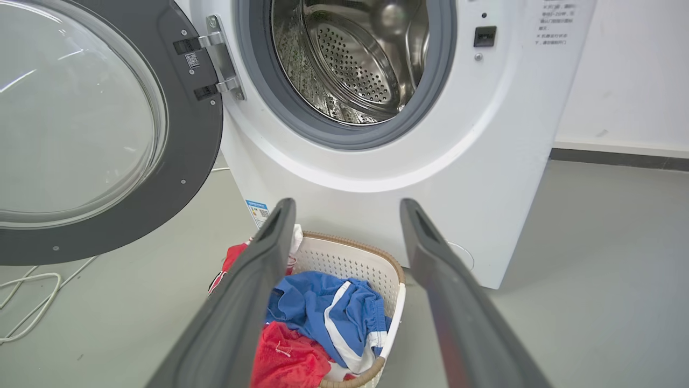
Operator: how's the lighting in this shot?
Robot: bright and fairly even
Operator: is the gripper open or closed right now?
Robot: it's open
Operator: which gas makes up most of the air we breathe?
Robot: nitrogen
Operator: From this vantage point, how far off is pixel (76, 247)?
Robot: Roughly 40.9 cm
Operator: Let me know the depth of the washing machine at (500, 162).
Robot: Roughly 36.7 cm
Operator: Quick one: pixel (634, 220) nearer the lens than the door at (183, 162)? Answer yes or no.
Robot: No
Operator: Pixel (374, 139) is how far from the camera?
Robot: Roughly 44.5 cm
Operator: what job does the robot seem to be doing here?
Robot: loading or unloading laundry
